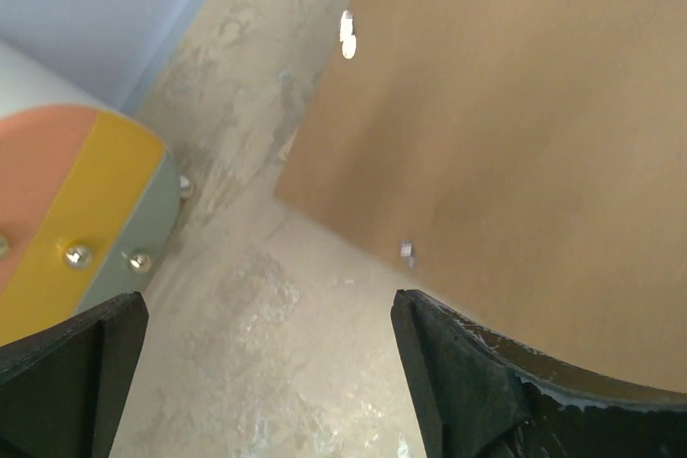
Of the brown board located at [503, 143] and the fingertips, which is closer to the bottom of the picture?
the fingertips
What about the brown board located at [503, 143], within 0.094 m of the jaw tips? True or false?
false
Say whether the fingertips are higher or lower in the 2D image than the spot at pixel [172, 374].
higher
